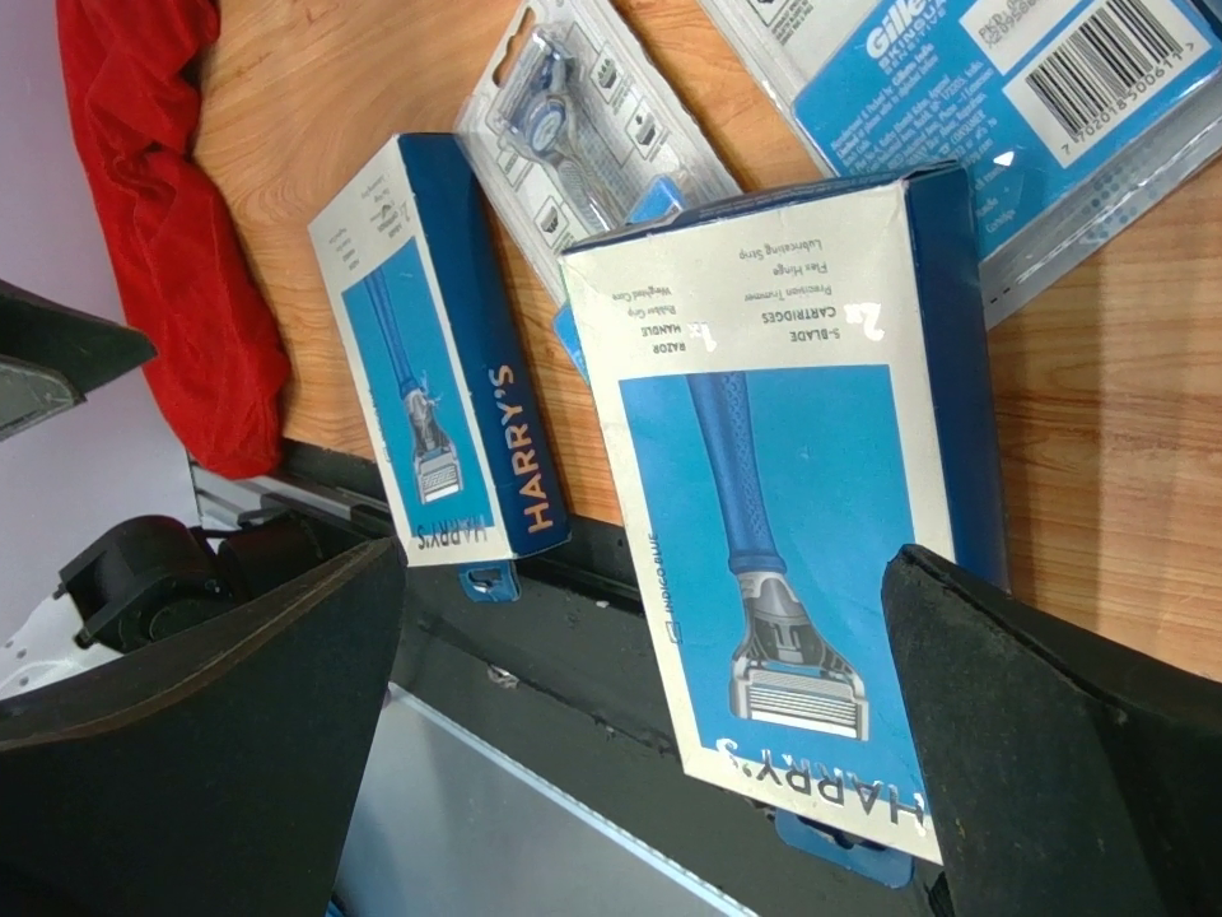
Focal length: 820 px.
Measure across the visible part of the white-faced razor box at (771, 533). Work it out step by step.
Actual size ≈ 11.5 cm
Endpoints: (633, 551), (1003, 504)
Size in pixels = √((1003 - 633)² + (551 - 504)²) = 373 px
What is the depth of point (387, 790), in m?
0.608
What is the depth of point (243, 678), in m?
0.091
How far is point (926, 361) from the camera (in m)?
0.185
